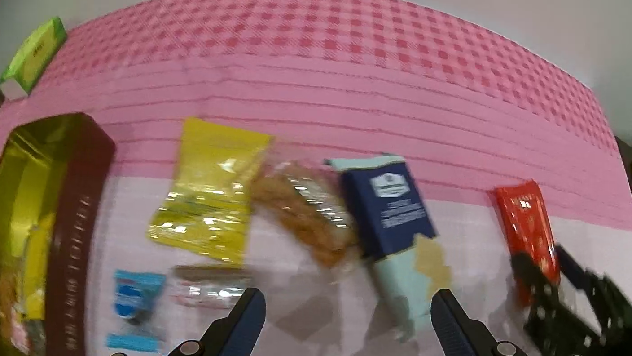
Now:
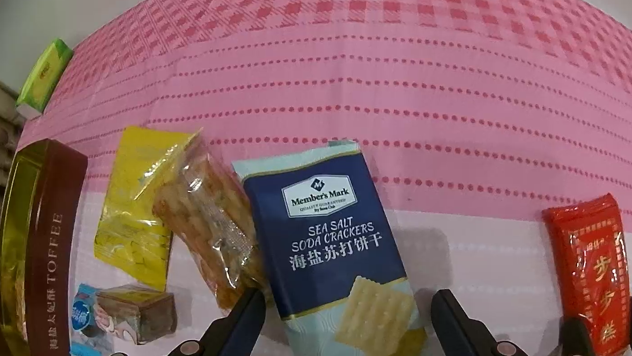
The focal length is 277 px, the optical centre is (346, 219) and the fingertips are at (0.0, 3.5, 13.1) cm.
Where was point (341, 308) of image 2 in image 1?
[411, 251]
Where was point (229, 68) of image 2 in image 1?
[284, 84]
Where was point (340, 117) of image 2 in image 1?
[381, 137]
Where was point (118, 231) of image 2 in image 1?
[188, 212]
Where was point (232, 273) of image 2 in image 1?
[335, 237]
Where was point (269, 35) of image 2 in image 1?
[315, 64]
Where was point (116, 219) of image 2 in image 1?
[189, 200]
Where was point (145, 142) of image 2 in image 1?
[218, 135]
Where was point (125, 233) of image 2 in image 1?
[197, 213]
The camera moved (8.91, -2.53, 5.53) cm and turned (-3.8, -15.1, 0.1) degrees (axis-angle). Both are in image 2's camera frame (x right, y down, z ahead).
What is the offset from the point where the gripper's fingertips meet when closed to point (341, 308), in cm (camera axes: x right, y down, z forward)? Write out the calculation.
In image 1: (411, 251)
Lens distortion: small
Without the rotation = (411, 251) rotated by (3.8, 15.1, -0.1) degrees = (495, 235)
Disparity in x = 495 − 341 = 154 px
Pixels from centre = 495 − 346 = 149 px
Depth = (focal length × move right − pixels from centre × move ahead) ÷ disparity = (277 × 8.91 − 149 × 5.53) ÷ 154 = (2468.07 − 823.97) ÷ 154 = 1644.1 ÷ 154 = 10.7 cm
Right of the camera ≈ -0.2 cm
Down from the camera ≈ 3.6 cm
Offset = (right, down, depth) − fingertips = (-0.2, 3.6, 10.7) − (0.0, 3.5, 13.1) = (-0.2, 0.1, -2.4) cm
Between the fingers? yes
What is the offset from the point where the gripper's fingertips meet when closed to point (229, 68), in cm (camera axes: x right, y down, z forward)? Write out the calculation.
In image 1: (284, 84)
Lens distortion: too large to triangulate
Depth by eye ≈ 16.7 cm
Right of the camera ≈ -8.6 cm
Down from the camera ≈ -11.0 cm
Offset = (right, down, depth) − fingertips = (-8.6, -11.0, 16.7) − (0.0, 3.5, 13.1) = (-8.6, -14.5, 3.6) cm
Between the fingers? no
